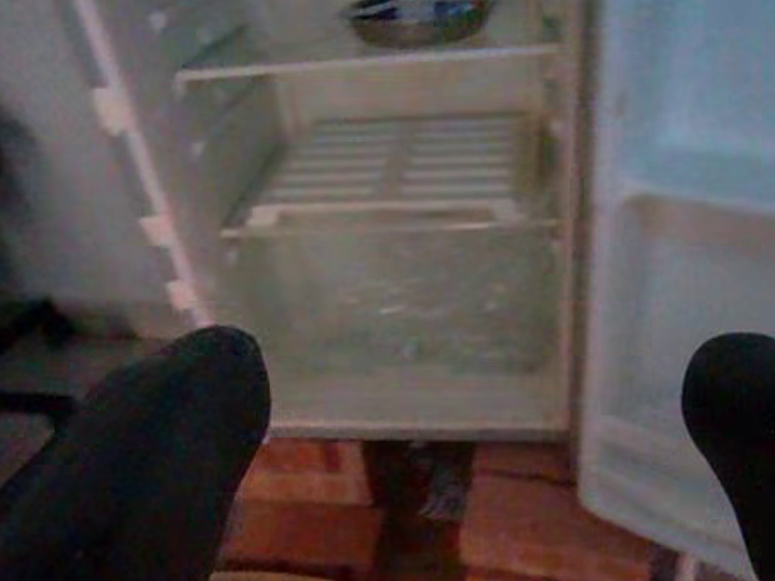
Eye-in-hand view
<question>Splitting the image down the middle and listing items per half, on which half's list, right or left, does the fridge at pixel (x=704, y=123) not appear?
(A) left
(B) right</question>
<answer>(A) left</answer>
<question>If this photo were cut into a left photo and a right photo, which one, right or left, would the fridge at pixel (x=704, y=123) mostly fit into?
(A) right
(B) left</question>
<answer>(A) right</answer>
